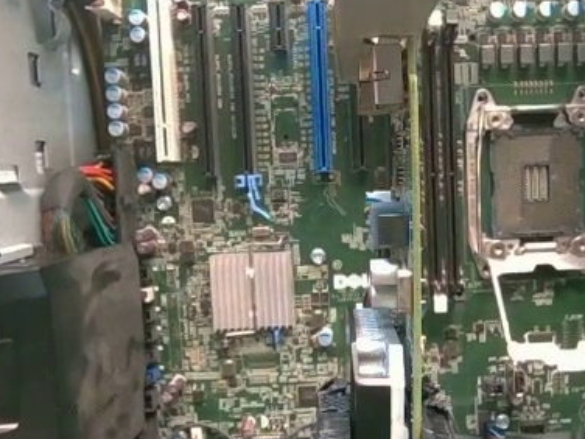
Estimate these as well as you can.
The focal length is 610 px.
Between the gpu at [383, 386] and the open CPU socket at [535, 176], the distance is 23.9 centimeters.
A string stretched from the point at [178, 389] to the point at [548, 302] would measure 21.0 centimeters.
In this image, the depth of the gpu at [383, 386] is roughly 12.3 centimeters.
